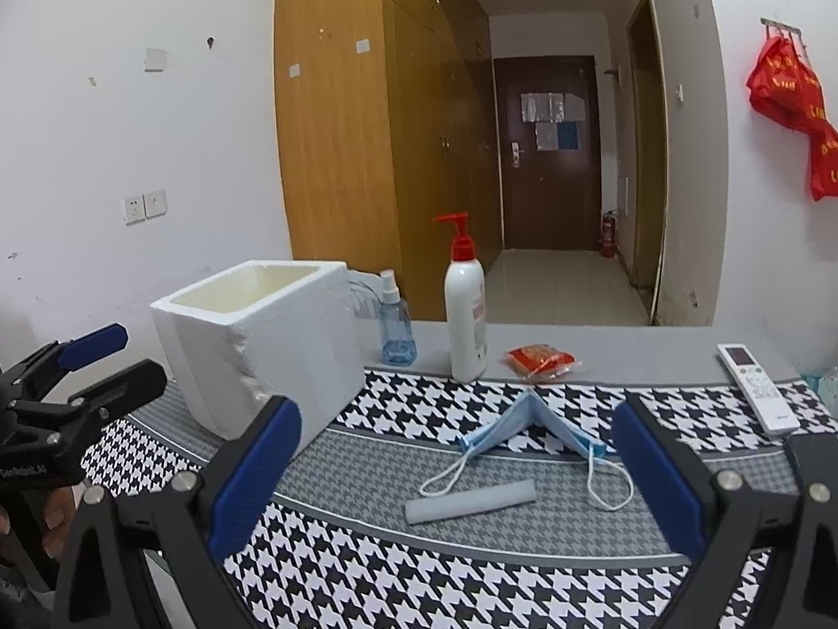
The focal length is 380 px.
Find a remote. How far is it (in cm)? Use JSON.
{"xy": [768, 410], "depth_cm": 28.9}
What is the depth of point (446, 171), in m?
2.119
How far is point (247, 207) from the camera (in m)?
1.403
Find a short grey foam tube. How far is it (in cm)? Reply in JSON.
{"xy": [487, 499], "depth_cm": 27.0}
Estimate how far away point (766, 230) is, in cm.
101.0
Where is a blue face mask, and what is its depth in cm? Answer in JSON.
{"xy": [528, 412], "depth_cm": 35.7}
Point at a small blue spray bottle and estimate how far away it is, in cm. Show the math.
Location: (394, 315)
Endpoints: (392, 270), (400, 364)
Apparent size = sqrt((400 - 392)**2 + (364 - 270)**2) = 94 px
True size ~ 13.0 cm
Distance from the camera = focal length * true size / apparent size = 380 * 13.0 / 94 = 52.6 cm
